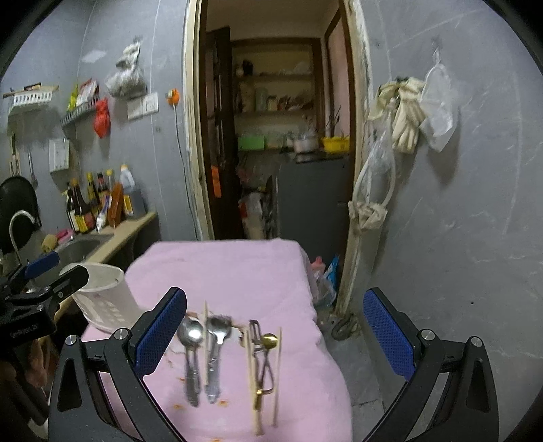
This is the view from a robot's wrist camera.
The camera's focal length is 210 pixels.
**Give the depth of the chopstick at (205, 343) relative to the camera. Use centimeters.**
30.4 centimeters

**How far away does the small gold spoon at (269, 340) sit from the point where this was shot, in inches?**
12.4 inches

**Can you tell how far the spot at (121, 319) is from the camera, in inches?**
11.0 inches

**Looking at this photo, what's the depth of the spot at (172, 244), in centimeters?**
59.6 centimeters

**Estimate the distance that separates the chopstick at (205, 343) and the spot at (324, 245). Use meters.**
1.205 meters

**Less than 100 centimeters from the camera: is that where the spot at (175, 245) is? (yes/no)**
Yes

